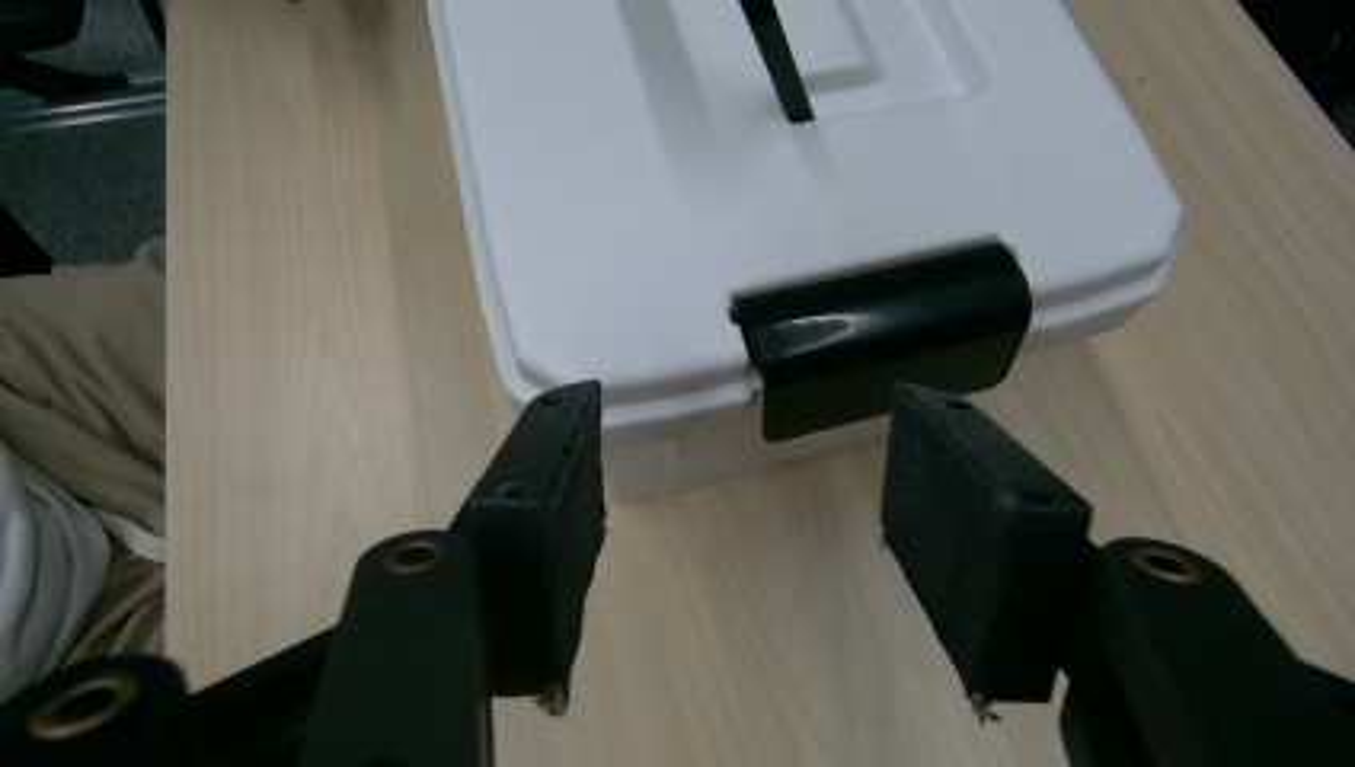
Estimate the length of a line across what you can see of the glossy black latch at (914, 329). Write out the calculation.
True size ≈ 6.7 cm
Edges: (755, 369), (1031, 300)
Apparent size = √((1031 − 755)² + (369 − 300)²) = 284 px
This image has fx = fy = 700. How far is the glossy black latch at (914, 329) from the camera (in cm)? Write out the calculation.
Depth = focal length × true size / apparent size = 700 × 6.7 / 284 = 16.5 cm
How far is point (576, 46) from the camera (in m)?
0.188
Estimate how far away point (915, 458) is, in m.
0.090
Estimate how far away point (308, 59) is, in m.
0.372
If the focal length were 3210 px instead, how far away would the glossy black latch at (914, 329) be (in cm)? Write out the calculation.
Depth = focal length × true size / apparent size = 3210 × 6.7 / 284 = 75.7 cm
